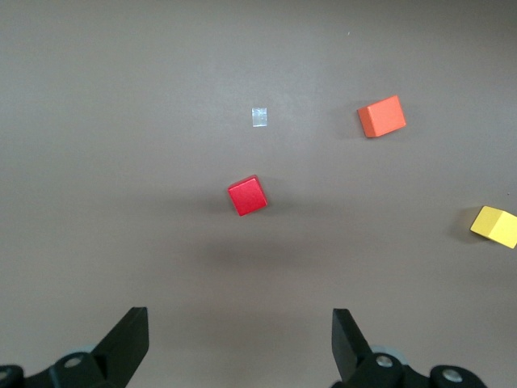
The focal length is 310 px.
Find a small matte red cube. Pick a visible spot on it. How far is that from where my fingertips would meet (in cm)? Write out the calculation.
Where the fingertips would meet: at (241, 315), depth ~ 16.4 cm
Small matte red cube: at (246, 195), depth ~ 50.1 cm
Forward = object depth - fingertip depth = 50.1 - 16.4 = 33.7 cm
Right of the fingertips ~ -1.2 cm
Down from the fingertips ~ -6.6 cm
Straight-line distance = sqrt(forward**2 + right**2 + down**2) = sqrt(33.7**2 + (-1.2)**2 + (-6.6)**2) = 34.4 cm
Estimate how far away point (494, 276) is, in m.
0.566
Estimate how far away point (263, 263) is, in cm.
55.5
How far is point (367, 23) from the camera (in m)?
0.482
